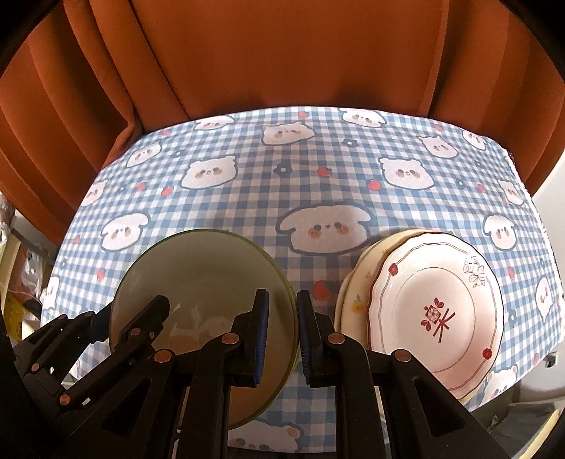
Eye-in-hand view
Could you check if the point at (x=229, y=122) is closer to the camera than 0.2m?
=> No
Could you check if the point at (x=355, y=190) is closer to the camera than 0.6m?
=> Yes
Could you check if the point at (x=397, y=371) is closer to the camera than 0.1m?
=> Yes
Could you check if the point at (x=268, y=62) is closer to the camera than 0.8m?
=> Yes
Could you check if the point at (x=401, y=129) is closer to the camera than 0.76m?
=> Yes
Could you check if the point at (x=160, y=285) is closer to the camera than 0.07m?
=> No
